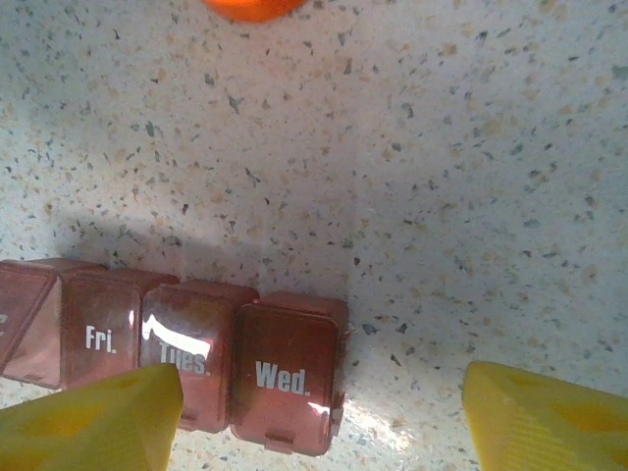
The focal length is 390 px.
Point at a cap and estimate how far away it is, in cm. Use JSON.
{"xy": [290, 334], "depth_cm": 10.0}
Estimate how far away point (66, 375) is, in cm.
11.8
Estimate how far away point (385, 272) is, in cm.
11.4
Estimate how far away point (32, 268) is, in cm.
11.9
